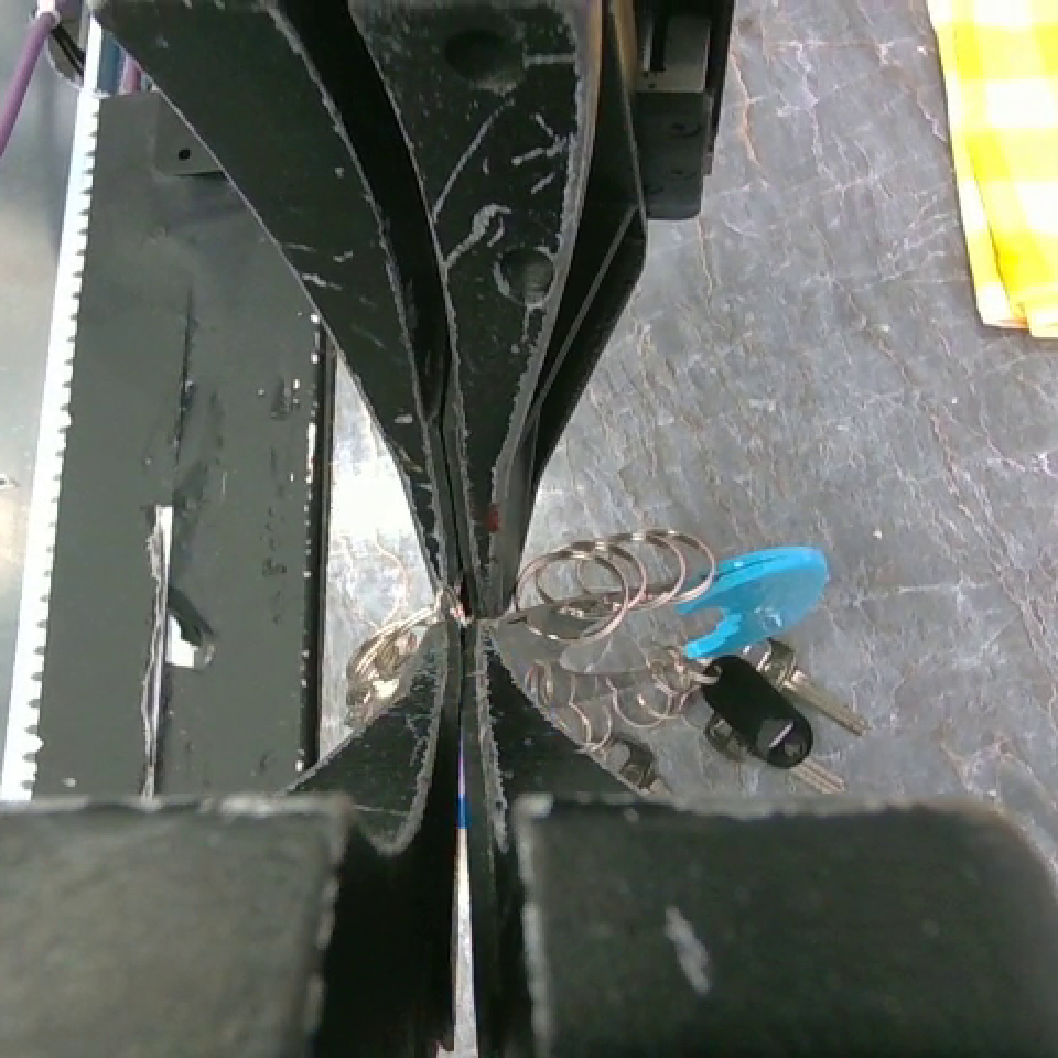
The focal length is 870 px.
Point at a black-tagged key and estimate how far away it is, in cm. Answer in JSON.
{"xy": [772, 728], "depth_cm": 30.6}
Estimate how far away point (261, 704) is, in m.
0.34
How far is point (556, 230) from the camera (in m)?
0.10
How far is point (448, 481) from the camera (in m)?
0.14
